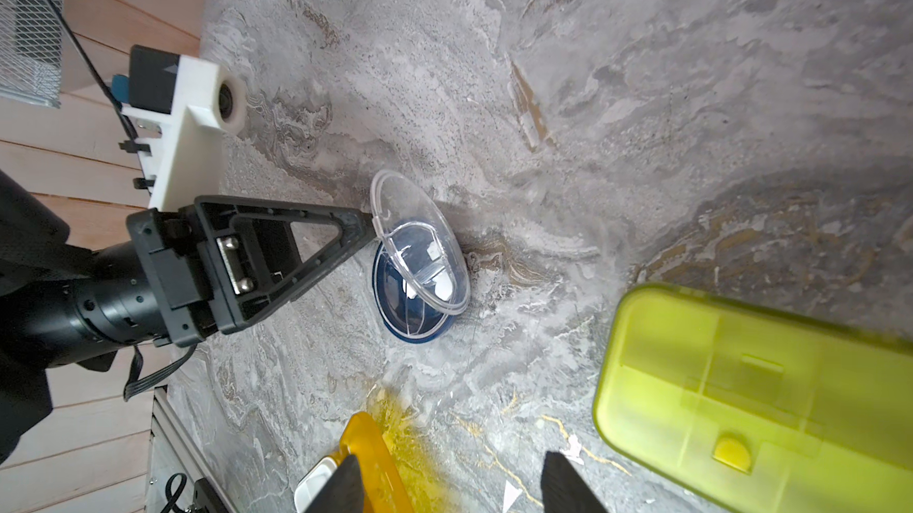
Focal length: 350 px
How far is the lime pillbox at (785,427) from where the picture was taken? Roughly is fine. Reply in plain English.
Looking through the camera, the lime pillbox at (785,427) is about 12 centimeters away.
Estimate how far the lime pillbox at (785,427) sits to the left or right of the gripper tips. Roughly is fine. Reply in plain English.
With respect to the gripper tips, the lateral displacement of the lime pillbox at (785,427) is 11 centimeters to the right.
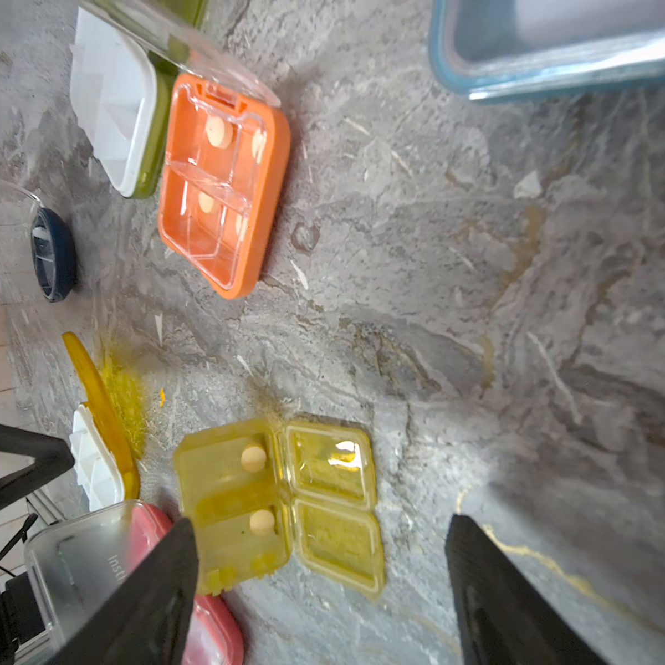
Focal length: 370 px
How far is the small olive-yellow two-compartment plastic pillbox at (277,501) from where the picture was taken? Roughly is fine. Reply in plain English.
Looking through the camera, the small olive-yellow two-compartment plastic pillbox at (277,501) is about 16 centimeters away.
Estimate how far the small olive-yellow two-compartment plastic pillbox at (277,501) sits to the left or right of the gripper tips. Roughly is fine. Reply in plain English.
With respect to the gripper tips, the lateral displacement of the small olive-yellow two-compartment plastic pillbox at (277,501) is 2 centimeters to the left.
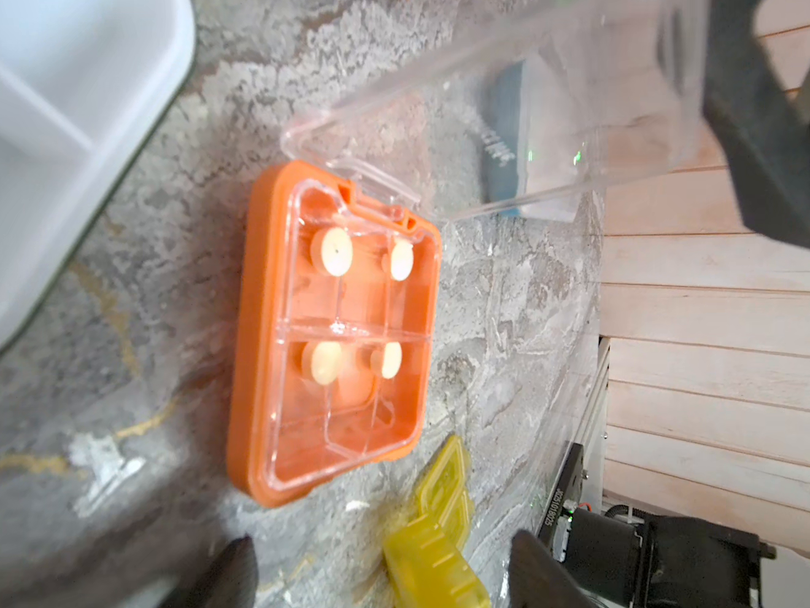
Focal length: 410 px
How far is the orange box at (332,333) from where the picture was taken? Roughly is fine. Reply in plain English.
Looking through the camera, the orange box at (332,333) is about 9 centimeters away.
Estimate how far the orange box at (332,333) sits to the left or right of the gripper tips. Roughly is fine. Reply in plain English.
With respect to the gripper tips, the lateral displacement of the orange box at (332,333) is 1 centimeter to the left.
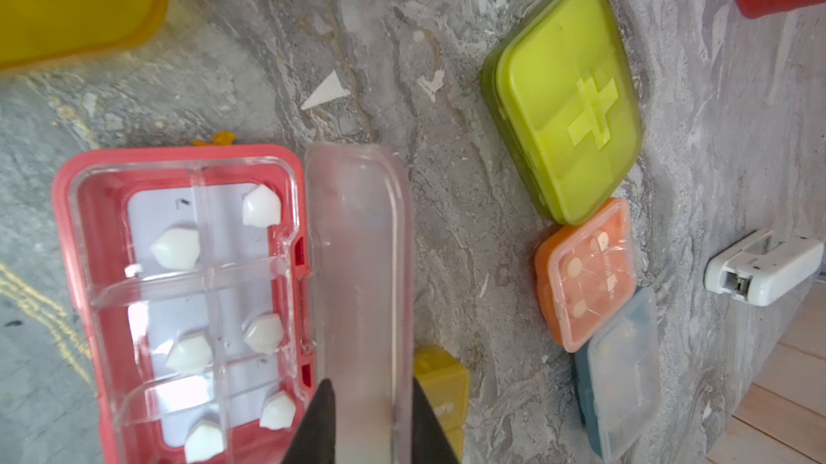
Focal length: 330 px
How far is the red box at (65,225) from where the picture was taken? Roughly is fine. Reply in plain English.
Looking through the camera, the red box at (65,225) is about 9 centimeters away.
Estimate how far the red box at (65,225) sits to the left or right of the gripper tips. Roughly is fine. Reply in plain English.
With respect to the gripper tips, the lateral displacement of the red box at (65,225) is 8 centimeters to the left.
